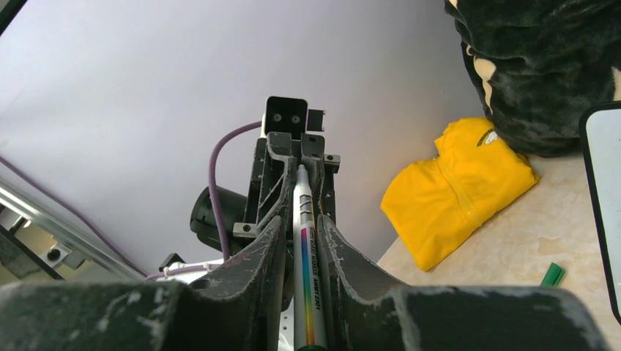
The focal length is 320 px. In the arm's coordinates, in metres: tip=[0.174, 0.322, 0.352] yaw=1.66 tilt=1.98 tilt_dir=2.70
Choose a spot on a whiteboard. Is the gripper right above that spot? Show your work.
Whiteboard: at (600, 127)
Spot straight below the gripper: (302, 221)
Offset right in the picture ~ 0.181 m
Offset up in the picture ~ 0.104 m
Picture right, in the arm's axes = (cos(yaw), sin(yaw)) = (cos(1.66), sin(1.66)) = (-0.089, 0.996)
Picture up, in the arm's axes = (-sin(yaw), cos(yaw)) = (-0.996, -0.089)
Move = offset right * picture right + offset up * picture up = 0.181 * (-0.089, 0.996) + 0.104 * (-0.996, -0.089) = (-0.120, 0.171) m
New position = tip + move = (0.174, 0.322) + (-0.120, 0.171) = (0.054, 0.493) m
Distance to move = sqrt((-0.120)**2 + 0.171**2) = 0.209 m
Lined up (within 0.02 m)? 0.209 >= 0.02, so no
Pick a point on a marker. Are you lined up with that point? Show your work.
Marker: at (309, 325)
Spot straight below the gripper: (302, 221)
Offset right in the picture ~ -0.009 m (as if seen from straight overhead; perspective puts the point's pixel right of the landing spot)
Offset up in the picture ~ -0.055 m
Picture right, in the arm's axes = (cos(yaw), sin(yaw)) = (cos(1.66), sin(1.66)) = (-0.089, 0.996)
Picture up, in the arm's axes = (-sin(yaw), cos(yaw)) = (-0.996, -0.089)
Move = offset right * picture right + offset up * picture up = -0.009 * (-0.089, 0.996) + (-0.055) * (-0.996, -0.089) = (0.056, -0.004) m
New position = tip + move = (0.174, 0.322) + (0.056, -0.004) = (0.230, 0.318) m
Distance to move = sqrt(0.056**2 + (-0.004)**2) = 0.056 m
Lined up (within 0.02 m)? 0.056 >= 0.02, so no
